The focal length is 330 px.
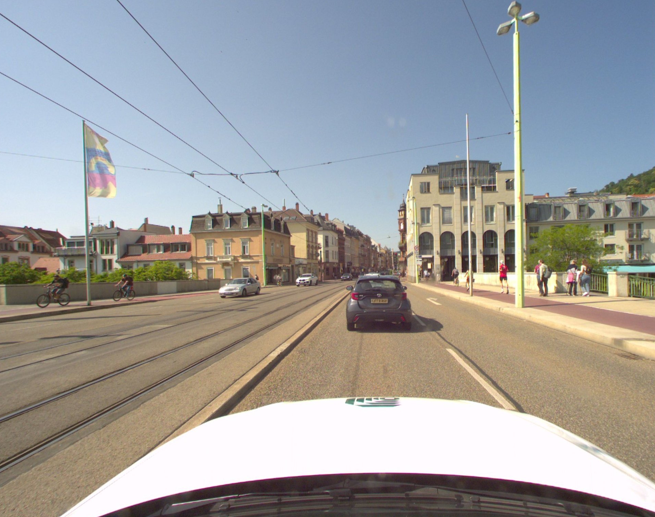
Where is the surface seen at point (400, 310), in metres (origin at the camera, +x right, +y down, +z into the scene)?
(1.85, 1.29, 8.14)

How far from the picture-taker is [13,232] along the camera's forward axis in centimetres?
8295

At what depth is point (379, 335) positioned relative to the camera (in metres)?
7.88

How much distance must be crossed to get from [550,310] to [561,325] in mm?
2563

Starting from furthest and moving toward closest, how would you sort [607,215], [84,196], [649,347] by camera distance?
1. [607,215]
2. [84,196]
3. [649,347]

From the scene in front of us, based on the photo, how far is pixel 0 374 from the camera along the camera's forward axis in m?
5.75

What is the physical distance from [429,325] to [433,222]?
36894mm

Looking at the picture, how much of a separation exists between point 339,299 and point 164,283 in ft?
67.8

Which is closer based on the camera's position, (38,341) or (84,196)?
(38,341)

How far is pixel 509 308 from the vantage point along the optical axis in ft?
36.4

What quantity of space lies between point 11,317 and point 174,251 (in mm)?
44118

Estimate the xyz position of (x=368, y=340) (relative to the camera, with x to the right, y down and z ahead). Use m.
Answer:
(1.04, 2.02, 8.06)

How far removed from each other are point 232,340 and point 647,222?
52.9 meters

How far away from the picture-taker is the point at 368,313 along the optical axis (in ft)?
27.0

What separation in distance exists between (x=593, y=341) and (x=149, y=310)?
17.7 meters

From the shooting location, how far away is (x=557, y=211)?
136 feet

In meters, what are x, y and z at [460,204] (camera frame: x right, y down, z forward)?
(17.97, -7.23, 42.92)

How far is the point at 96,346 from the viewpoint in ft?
25.5

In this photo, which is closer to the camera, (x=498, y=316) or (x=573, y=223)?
(x=498, y=316)

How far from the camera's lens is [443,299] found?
18.1 m

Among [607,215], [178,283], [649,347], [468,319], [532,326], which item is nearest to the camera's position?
[649,347]

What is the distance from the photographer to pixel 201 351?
22.1 feet

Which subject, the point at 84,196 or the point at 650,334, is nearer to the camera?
the point at 650,334
